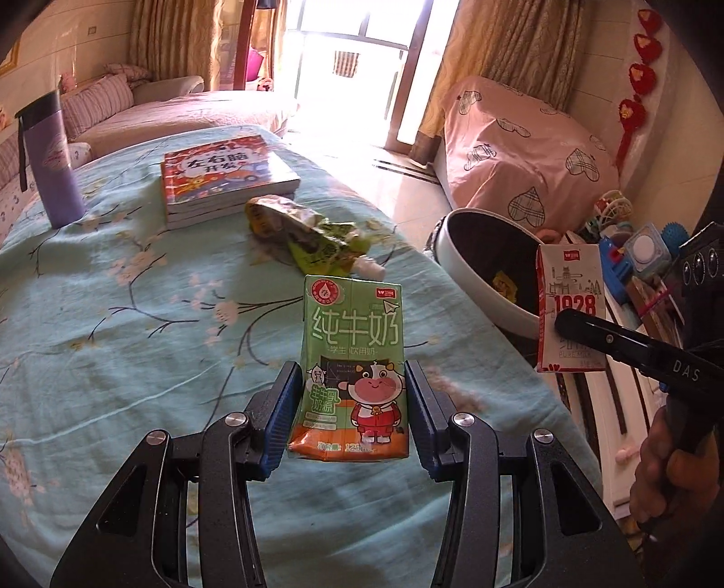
The point at (x=487, y=258) is how far from the camera? (Unit: mm) Answer in a sentence.
=> It's 380 millimeters away.
Which lies at the greater depth: the point at (x=490, y=149) or the point at (x=451, y=457)? Answer in a sentence.
=> My answer is the point at (x=490, y=149).
what is distance of the point at (x=253, y=412) to the camera
(Unit: mm) Answer in a sentence.
=> I'd estimate 82 millimeters.
I'm wondering how far the point at (x=198, y=114) is from the point at (x=253, y=412). (Unit: mm) Answer in a sentence.
=> It comes to 1412 millimeters.
how far is the point at (x=302, y=103) from the point at (x=451, y=457) in real life
(Unit: mm) Answer in a sentence.
=> I'd say 3722 millimeters.
How far is the point at (x=302, y=103) from where the picture was taken? (Unit: mm) Tell me briefly.
=> Approximately 2816 millimeters.
